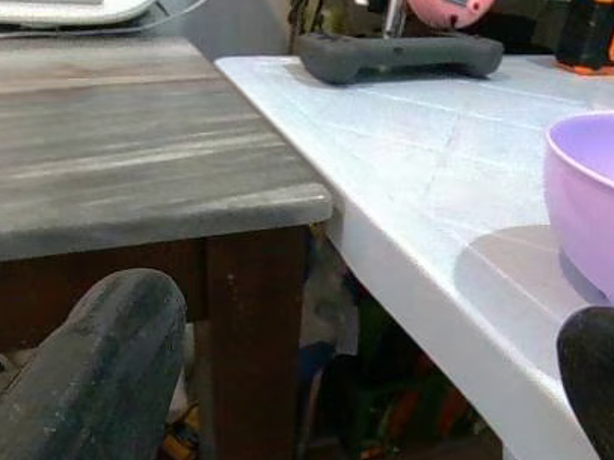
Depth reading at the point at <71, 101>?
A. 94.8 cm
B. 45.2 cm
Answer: B. 45.2 cm
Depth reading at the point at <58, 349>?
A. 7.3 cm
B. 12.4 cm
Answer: A. 7.3 cm
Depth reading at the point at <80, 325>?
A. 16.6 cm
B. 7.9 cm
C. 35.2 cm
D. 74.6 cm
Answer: B. 7.9 cm
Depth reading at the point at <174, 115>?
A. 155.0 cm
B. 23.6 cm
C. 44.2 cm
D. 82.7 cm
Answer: C. 44.2 cm
